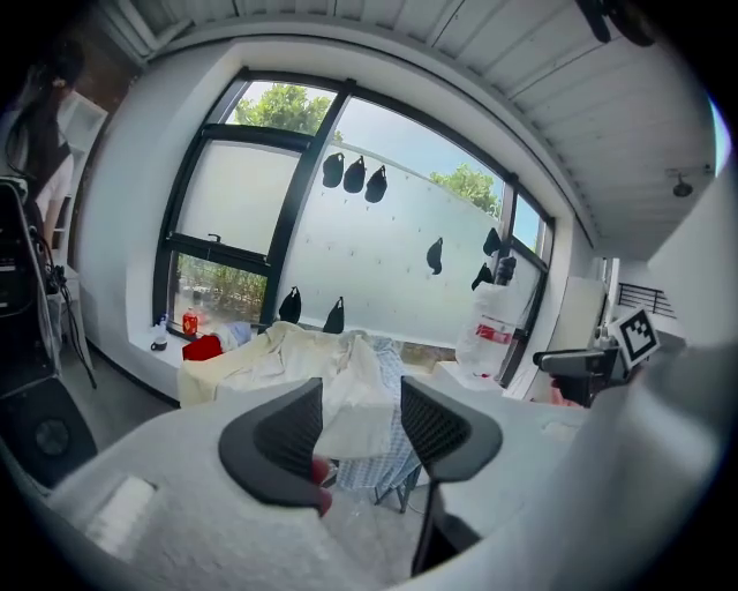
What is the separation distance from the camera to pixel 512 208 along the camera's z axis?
128.5 cm

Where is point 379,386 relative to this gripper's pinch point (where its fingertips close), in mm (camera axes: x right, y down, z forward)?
(32, 207, 347)

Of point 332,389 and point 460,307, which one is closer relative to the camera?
point 332,389

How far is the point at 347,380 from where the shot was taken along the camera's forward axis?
47.3 centimetres

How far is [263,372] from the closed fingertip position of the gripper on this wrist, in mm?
483

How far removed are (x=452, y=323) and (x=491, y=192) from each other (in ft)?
4.52

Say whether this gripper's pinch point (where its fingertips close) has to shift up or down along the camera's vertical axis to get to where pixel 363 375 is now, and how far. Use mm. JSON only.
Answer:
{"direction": "down", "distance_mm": 195}

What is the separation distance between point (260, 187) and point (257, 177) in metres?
0.07

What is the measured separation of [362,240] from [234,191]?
0.92 meters

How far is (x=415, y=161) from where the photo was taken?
1.13m

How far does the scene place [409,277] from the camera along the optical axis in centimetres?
136.1

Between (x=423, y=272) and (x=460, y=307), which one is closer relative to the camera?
(x=423, y=272)

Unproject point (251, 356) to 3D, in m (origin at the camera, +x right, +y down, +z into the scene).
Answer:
(-0.381, 0.210, 0.507)

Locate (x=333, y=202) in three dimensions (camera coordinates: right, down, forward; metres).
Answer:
(-0.212, -0.607, 1.077)

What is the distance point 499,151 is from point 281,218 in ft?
5.83

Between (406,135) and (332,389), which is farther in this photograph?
(406,135)

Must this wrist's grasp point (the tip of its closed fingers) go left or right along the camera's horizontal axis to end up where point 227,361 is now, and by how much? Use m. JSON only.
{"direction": "left", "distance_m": 0.432}

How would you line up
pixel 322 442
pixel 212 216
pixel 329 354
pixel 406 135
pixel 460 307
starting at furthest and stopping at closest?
pixel 460 307, pixel 406 135, pixel 212 216, pixel 329 354, pixel 322 442

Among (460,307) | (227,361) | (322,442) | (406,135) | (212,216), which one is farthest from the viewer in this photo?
(460,307)

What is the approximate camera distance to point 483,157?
3.856 ft

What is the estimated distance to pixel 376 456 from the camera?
38.0 centimetres

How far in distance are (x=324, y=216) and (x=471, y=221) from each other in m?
1.27

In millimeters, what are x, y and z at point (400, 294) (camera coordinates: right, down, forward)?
(279, 11, 1376)

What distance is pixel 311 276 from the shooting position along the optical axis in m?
1.18

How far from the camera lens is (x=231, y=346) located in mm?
534

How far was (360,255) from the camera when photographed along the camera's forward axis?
1224 millimetres

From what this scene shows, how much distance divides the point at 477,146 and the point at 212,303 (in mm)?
2522
